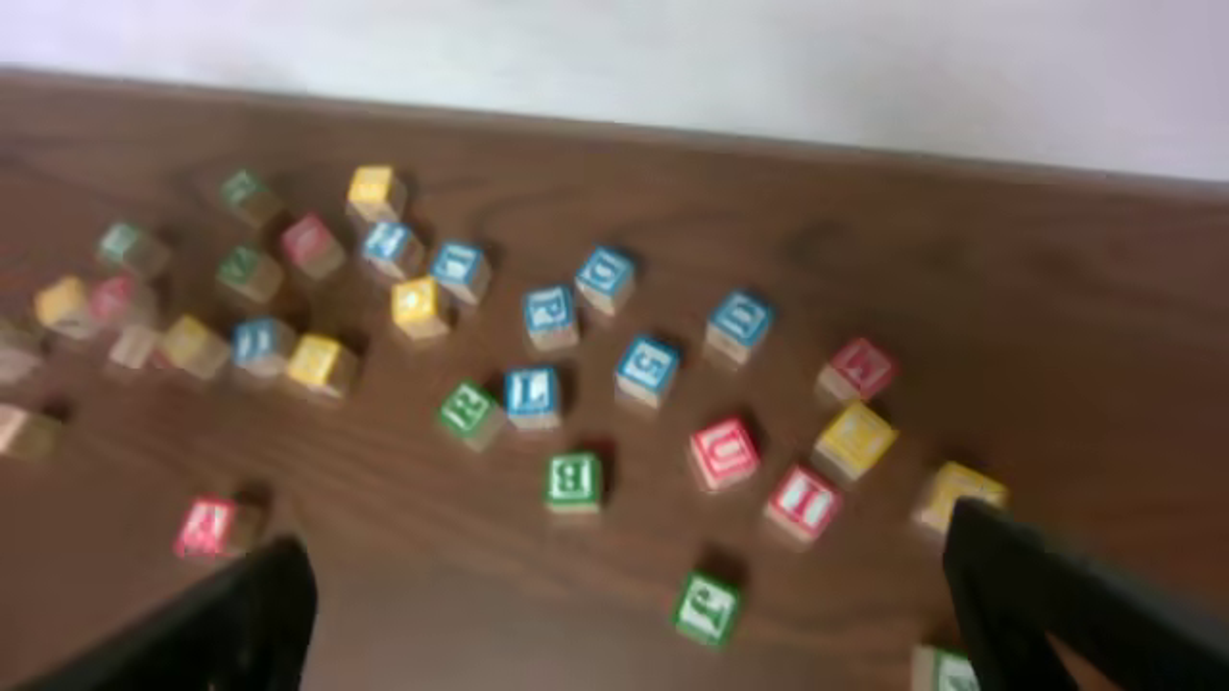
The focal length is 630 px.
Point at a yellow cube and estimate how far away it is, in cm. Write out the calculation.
Position in the image: (855, 440)
Edge pixels: (833, 466), (876, 414)
Size in the image = √((876 − 833)² + (466 − 414)²) = 67 px
Physical size ≈ 3.9 cm
Distance from the camera = focal length × physical size ÷ size in the image = 630 × 3.9 ÷ 67 = 36.7 cm
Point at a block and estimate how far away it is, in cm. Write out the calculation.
Position in the image: (705, 611)
Edge pixels: (694, 640), (720, 580)
Size in the image = √((720 − 694)² + (640 − 580)²) = 65 px
Physical size ≈ 3.3 cm
Distance from the camera = focal length × physical size ÷ size in the image = 630 × 3.3 ÷ 65 = 32.0 cm
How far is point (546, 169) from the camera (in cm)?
49.2
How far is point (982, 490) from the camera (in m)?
0.33
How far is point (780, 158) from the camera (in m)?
0.47
